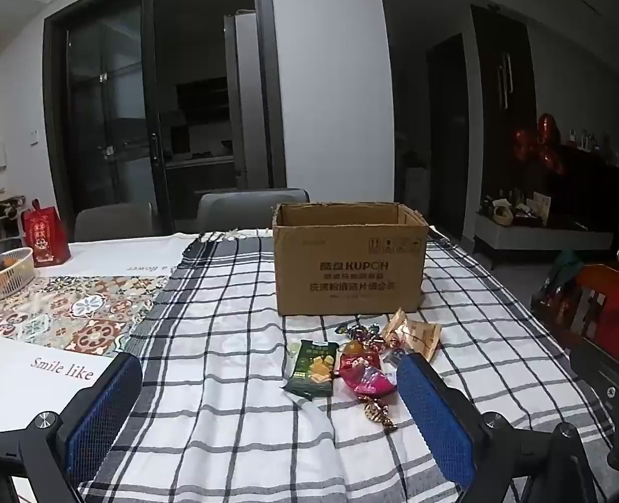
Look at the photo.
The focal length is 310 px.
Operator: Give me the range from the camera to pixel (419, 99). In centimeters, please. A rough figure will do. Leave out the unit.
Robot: 336
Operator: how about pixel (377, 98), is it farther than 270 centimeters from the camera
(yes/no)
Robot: no
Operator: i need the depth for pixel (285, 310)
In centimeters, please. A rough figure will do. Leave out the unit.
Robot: 49
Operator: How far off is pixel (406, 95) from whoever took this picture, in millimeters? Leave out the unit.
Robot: 3411
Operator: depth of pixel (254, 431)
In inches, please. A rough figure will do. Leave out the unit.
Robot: 11
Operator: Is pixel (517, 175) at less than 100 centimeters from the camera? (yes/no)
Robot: no
